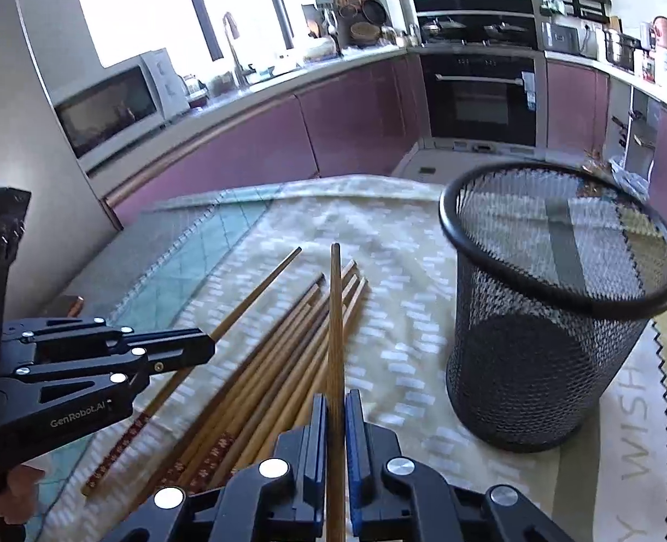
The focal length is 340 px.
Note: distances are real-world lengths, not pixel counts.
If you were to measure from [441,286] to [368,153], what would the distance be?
148.8cm

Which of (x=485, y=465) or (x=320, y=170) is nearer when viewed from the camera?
(x=485, y=465)

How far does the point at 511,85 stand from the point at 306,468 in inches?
92.68

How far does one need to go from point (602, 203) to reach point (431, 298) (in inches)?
4.78

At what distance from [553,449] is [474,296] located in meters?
0.091

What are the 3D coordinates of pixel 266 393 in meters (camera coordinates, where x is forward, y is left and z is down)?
(0.172, 0.037, 0.066)

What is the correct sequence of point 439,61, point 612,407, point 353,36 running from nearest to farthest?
point 612,407
point 439,61
point 353,36

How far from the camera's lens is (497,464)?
4.55 inches

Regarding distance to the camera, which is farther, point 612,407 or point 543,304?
point 612,407

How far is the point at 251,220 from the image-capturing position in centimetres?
34.0

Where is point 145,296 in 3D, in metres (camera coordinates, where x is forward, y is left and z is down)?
(0.285, 0.180, 0.019)

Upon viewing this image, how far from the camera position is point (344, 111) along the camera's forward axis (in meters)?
1.318

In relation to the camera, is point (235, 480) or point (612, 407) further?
point (612, 407)

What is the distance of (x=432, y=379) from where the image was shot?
15.9 cm

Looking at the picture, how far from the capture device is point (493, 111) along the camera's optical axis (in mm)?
1888

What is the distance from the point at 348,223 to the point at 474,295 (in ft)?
0.640

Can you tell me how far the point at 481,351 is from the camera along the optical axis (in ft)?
0.347

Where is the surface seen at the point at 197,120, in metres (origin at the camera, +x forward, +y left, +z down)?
(0.699, 0.317, -0.371)

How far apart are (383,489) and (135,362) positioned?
0.406 feet

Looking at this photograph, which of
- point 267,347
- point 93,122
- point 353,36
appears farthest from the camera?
point 353,36

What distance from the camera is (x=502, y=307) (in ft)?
0.277

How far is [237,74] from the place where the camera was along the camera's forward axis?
1.343 meters

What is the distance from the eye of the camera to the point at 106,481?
0.142 metres
